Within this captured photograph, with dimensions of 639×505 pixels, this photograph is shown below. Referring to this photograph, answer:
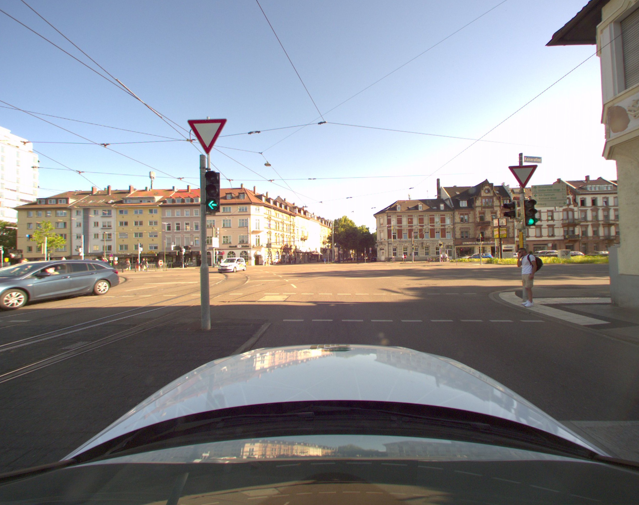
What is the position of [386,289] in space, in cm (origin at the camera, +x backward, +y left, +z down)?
(-1024, -288, 156)

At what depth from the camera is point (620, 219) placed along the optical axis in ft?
19.2

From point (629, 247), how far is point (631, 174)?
174cm

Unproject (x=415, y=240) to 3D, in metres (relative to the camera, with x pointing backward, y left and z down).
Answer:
(-55.23, -22.13, -2.72)

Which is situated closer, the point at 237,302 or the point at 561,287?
the point at 237,302

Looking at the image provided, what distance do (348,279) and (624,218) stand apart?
1074cm

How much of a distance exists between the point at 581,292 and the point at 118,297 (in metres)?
16.8

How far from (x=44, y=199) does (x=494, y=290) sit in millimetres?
89645

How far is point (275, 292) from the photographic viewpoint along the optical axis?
31.6ft

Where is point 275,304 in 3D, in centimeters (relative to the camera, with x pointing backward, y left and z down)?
(-732, 129, 152)

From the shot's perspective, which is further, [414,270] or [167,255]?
[167,255]

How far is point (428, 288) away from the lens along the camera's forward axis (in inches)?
417

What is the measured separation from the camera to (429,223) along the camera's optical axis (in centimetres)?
5539

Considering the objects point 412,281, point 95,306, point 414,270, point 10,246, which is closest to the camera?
point 95,306

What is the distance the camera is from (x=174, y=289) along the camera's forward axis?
11.6 m

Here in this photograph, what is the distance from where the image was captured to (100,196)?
2482 inches

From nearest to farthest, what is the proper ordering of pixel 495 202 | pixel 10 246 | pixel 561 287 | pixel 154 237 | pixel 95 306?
pixel 95 306, pixel 561 287, pixel 495 202, pixel 154 237, pixel 10 246

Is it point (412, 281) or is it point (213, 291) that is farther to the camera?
point (412, 281)

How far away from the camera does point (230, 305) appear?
7.36 m

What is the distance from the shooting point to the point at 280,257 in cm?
6672

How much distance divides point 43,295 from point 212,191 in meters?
8.26

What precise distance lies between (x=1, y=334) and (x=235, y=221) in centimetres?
5484

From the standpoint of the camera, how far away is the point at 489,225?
53169 millimetres
